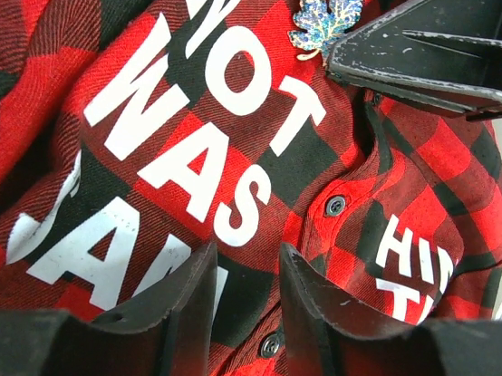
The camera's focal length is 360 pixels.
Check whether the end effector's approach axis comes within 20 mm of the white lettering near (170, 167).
no
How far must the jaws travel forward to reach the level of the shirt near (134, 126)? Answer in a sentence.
In the gripper's forward direction, the gap from the tips to the shirt measures 20 mm.
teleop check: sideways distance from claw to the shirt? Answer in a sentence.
Measured left/right from the fingertips, the shirt sits 40 mm left.
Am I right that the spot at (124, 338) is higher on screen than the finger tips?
No.
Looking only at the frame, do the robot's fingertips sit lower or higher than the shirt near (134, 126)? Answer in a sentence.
In the frame, the robot's fingertips appear lower than the shirt near (134, 126).
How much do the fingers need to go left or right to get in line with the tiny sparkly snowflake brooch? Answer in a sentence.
Lining my fingers up with the tiny sparkly snowflake brooch takes a sideways move of 38 mm right.
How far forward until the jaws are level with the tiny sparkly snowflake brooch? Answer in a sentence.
Measured along the approach axis, the fingertips are short of the tiny sparkly snowflake brooch by 96 mm.
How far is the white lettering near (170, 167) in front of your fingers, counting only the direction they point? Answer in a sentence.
The forward distance from the fingertips along the gripper's axis to the white lettering near (170, 167) is 17 mm.
